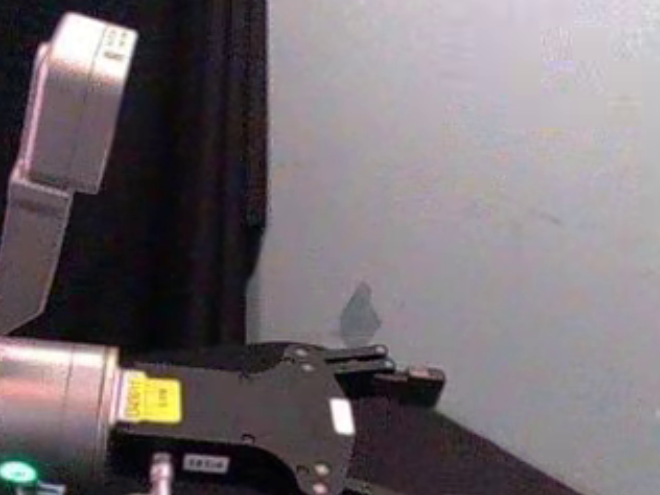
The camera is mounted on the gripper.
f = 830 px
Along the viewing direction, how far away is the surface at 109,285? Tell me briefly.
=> 98.0 centimeters, roughly.
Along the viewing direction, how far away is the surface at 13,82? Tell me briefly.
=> 88.8 centimeters, roughly.
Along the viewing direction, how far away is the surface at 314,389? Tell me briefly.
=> 34.9 centimeters, roughly.
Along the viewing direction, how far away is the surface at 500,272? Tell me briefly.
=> 66.0 centimeters, roughly.
